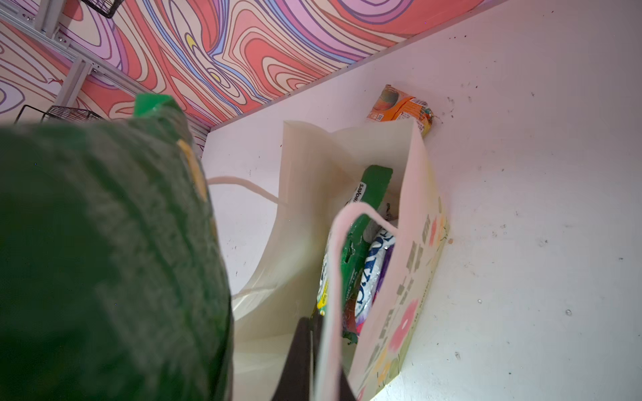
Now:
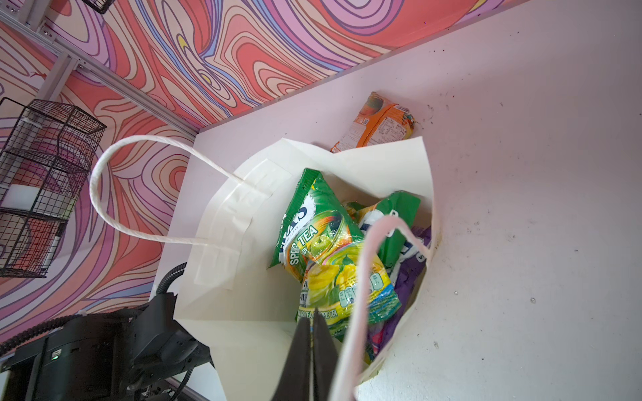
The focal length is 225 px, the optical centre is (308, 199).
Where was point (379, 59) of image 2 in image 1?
[394, 49]
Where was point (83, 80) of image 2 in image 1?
[97, 84]
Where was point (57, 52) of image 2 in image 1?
[72, 58]
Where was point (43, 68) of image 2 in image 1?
[59, 73]
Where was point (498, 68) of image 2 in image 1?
[528, 53]
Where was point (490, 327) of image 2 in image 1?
[518, 340]
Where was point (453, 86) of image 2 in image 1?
[476, 76]
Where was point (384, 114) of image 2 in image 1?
[400, 109]
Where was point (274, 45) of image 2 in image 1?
[282, 40]
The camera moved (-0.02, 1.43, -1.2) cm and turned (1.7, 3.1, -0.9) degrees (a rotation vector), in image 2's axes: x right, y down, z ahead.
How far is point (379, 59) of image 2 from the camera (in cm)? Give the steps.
Same point in image 1: (394, 49)
Lens distortion: small, but non-square pixels can throw off triangulation
Depth: about 53.1 cm
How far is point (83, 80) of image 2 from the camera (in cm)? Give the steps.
Same point in image 1: (97, 84)
Lens distortion: small, but non-square pixels can throw off triangulation
Depth: about 66.3 cm
